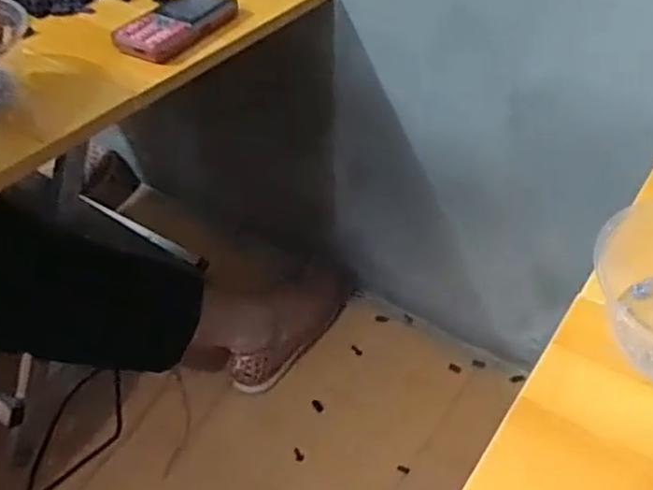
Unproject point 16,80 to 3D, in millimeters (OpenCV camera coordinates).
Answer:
(-261, -141, 652)

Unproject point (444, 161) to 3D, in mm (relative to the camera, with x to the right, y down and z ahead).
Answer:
(142, -101, 827)

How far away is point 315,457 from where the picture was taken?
0.899 metres

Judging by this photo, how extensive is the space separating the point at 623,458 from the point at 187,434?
714 millimetres

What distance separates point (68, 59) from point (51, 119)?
0.056 m

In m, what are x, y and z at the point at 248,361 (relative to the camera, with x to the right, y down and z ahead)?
(-0.101, 0.158, 0.967)

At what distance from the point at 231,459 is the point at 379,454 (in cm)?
18.9

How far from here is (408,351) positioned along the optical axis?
102.4cm

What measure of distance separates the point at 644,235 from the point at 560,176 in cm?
30.1

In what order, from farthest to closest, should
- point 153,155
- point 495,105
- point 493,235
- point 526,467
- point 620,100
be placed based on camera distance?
point 153,155, point 493,235, point 495,105, point 620,100, point 526,467

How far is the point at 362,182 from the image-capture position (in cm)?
95.5

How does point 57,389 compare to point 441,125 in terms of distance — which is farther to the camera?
point 57,389

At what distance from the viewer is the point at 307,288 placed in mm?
1043

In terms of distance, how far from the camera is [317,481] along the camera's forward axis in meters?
0.875

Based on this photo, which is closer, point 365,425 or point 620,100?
point 620,100

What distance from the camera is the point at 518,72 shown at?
28.24 inches

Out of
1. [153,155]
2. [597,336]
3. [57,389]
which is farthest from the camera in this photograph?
[153,155]

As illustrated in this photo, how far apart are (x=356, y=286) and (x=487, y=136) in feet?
1.308

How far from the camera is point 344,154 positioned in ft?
3.063

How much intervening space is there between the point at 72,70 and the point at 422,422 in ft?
1.934

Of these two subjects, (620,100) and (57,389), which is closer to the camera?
(620,100)

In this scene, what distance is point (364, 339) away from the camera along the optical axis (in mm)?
1043

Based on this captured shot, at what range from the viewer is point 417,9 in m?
0.743
